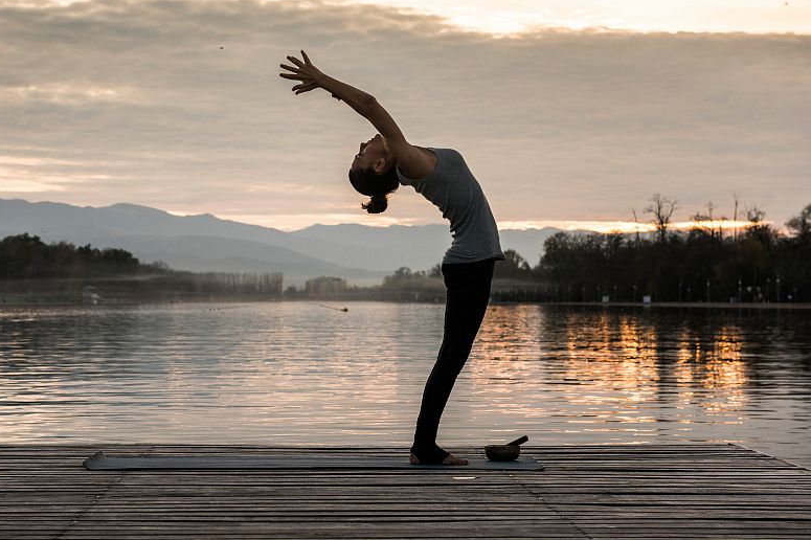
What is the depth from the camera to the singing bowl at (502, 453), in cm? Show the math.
Opposite edges: (484, 453), (520, 453)
Actual size across the line of sight ≈ 26.6 cm
Apparent size = 520 - 484 = 36 px
Focal length ≈ 1100 px
Distance = focal length × actual size / apparent size = 1100 × 26.6 / 36 = 812.8 cm
